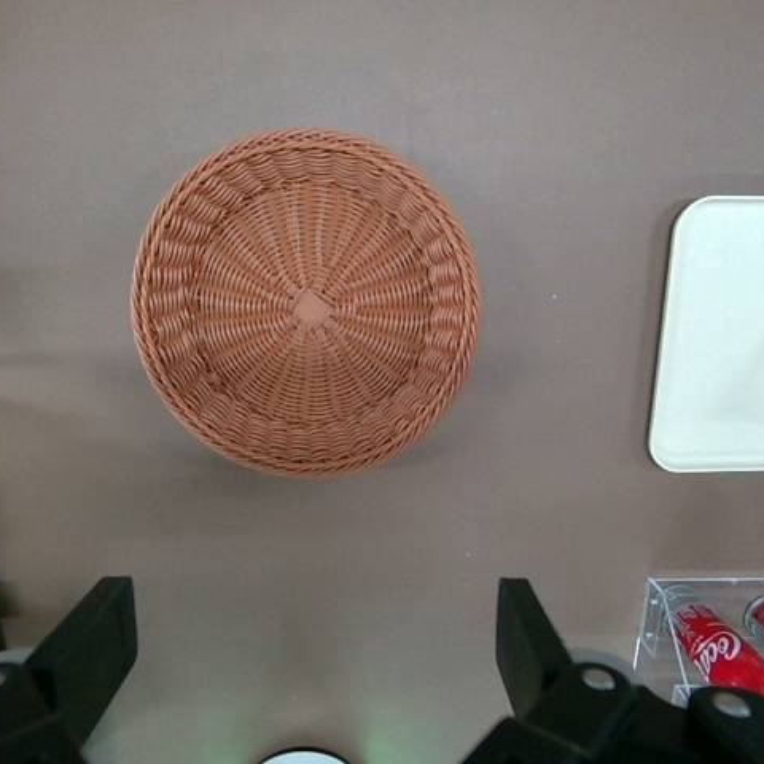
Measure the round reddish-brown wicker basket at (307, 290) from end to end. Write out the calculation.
True size ~ 29.0 cm
Edge pixels: (132, 302), (479, 302)
Size in pixels = 479 - 132 = 347 px
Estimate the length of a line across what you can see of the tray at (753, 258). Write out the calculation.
True size ~ 26.6 cm
Edge pixels: (760, 198), (760, 468)
Size in pixels = 468 - 198 = 270 px
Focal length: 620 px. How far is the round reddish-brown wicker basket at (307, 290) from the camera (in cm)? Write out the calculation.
Depth = focal length * true size / size in pixels = 620 * 29.0 / 347 = 51.8 cm
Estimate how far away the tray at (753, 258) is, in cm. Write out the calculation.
Depth = focal length * true size / size in pixels = 620 * 26.6 / 270 = 61.1 cm
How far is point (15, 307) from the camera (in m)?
0.57
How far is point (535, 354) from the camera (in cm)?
59.2
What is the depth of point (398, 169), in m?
0.50
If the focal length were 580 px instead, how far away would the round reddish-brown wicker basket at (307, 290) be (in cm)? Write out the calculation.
Depth = focal length * true size / size in pixels = 580 * 29.0 / 347 = 48.5 cm
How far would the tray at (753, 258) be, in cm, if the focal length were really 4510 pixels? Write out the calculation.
Depth = focal length * true size / size in pixels = 4510 * 26.6 / 270 = 444.3 cm
